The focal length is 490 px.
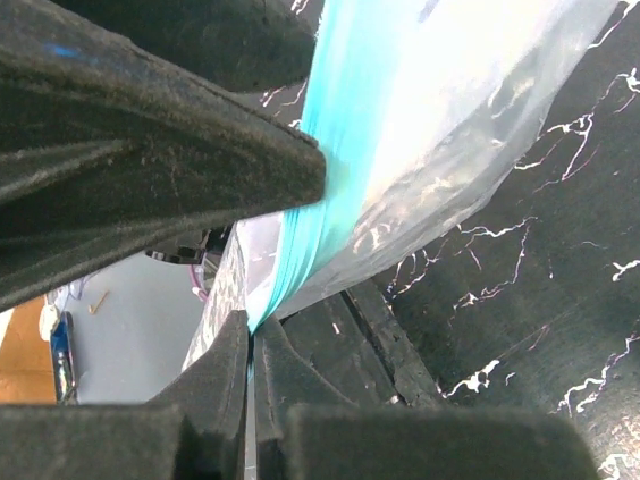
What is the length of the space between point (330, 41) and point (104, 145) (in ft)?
0.13

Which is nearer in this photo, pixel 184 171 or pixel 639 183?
pixel 184 171

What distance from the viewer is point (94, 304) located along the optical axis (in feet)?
2.44

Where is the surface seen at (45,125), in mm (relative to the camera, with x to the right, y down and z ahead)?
(-37, -15, 62)

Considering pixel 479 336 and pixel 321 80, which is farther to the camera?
pixel 479 336

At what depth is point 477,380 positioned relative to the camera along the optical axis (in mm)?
326

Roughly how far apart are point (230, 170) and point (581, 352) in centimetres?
27.6

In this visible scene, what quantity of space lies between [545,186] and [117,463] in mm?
332

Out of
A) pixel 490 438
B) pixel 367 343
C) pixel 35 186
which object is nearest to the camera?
pixel 490 438

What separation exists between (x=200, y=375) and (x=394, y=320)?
0.30 metres

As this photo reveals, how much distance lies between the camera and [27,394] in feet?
3.92

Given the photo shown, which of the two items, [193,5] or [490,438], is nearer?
[490,438]

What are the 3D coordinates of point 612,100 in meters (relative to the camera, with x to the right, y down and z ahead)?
(0.167, -0.080, 0.307)

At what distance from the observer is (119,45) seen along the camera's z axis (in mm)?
63

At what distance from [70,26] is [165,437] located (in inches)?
2.08

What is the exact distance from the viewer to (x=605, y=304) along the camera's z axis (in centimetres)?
28.9

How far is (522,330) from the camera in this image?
0.31m

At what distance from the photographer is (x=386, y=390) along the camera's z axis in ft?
1.22

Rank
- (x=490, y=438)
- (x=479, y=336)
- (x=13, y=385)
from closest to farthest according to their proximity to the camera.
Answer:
1. (x=490, y=438)
2. (x=479, y=336)
3. (x=13, y=385)

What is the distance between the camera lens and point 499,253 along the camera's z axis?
33.3 cm

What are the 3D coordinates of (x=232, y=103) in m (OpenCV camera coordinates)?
(-0.014, -0.021, 0.075)

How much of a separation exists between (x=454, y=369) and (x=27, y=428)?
33.3 cm

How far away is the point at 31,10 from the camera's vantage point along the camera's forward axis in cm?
5.6
